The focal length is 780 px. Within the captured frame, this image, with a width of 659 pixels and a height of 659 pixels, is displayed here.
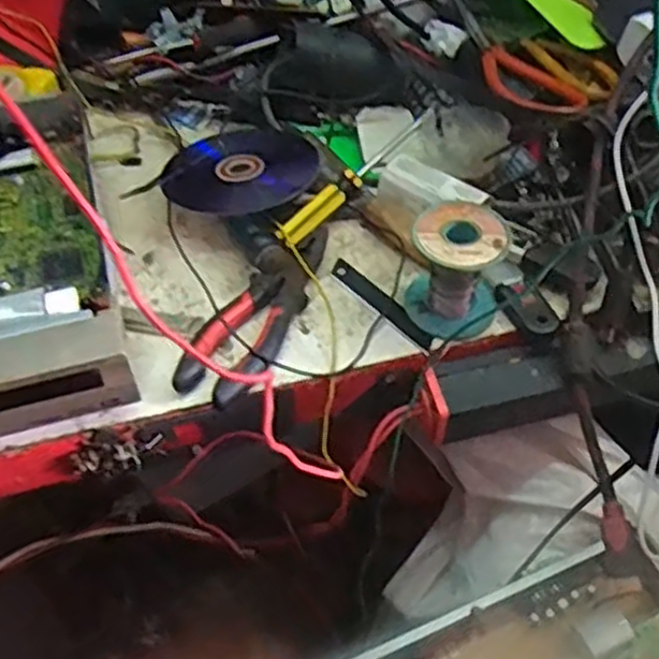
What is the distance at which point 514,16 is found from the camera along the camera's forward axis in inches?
24.56

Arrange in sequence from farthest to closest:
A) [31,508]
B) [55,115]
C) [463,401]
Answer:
[31,508] → [55,115] → [463,401]

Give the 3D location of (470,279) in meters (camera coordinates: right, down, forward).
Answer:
(0.091, -0.032, 0.497)

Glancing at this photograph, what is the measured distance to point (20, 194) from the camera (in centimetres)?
55.3

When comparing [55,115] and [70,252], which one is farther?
[55,115]

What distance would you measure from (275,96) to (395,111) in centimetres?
10.1

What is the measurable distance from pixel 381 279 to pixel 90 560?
518 millimetres

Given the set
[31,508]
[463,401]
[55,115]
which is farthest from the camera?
[31,508]

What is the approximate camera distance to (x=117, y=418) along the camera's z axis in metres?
0.47

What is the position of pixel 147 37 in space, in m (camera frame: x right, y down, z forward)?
(-0.155, -0.250, 0.670)

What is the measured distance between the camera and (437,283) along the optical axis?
50.7cm

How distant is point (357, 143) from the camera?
641 millimetres

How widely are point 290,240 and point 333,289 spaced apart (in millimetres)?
46

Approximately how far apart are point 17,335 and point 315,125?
314 millimetres

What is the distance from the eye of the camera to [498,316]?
51.3 centimetres

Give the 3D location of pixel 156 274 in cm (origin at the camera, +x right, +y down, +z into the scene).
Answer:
(-12.2, -3.9, 55.8)

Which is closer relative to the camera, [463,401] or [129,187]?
[463,401]

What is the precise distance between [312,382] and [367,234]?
139mm

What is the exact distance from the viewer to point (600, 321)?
1.672 ft

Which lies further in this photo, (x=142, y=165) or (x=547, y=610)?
(x=142, y=165)

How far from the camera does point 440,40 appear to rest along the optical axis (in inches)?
24.49

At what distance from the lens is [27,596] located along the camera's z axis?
859 millimetres

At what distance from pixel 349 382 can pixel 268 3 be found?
13.79 inches
